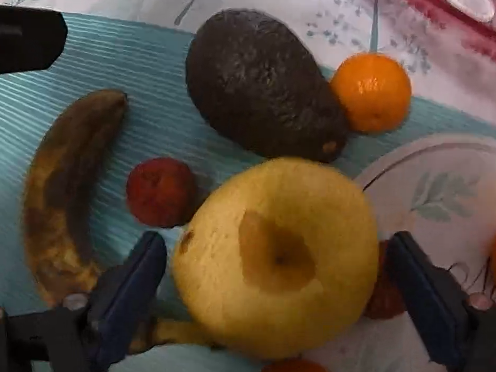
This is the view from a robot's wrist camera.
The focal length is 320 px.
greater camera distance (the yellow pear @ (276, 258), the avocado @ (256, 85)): The avocado.
